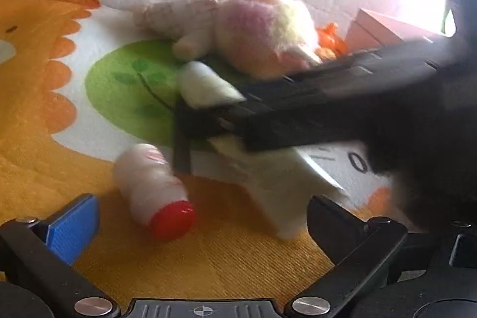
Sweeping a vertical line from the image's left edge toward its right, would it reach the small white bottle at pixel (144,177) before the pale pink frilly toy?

yes

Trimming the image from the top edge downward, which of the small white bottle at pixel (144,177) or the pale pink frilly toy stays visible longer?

the small white bottle

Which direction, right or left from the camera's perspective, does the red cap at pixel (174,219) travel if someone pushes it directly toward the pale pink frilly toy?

right

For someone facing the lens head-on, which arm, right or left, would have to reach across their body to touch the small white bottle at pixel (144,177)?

left

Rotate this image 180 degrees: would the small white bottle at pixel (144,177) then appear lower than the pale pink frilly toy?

no

